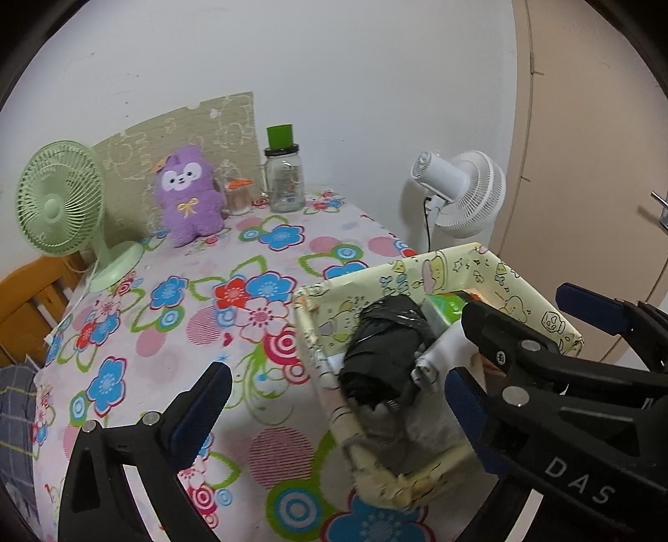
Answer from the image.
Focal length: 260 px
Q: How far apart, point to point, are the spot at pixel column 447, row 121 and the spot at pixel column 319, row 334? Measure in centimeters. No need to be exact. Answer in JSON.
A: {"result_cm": 87}
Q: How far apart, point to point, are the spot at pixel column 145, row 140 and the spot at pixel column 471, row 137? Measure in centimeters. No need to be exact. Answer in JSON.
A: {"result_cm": 105}
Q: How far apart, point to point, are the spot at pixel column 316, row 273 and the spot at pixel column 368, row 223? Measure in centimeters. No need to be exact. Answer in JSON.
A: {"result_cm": 17}
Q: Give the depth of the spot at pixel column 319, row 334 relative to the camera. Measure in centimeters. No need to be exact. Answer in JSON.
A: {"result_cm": 22}
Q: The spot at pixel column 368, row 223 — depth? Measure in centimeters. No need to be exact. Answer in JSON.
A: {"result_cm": 47}
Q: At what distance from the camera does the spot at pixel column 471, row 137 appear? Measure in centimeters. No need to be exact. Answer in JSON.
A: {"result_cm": 76}
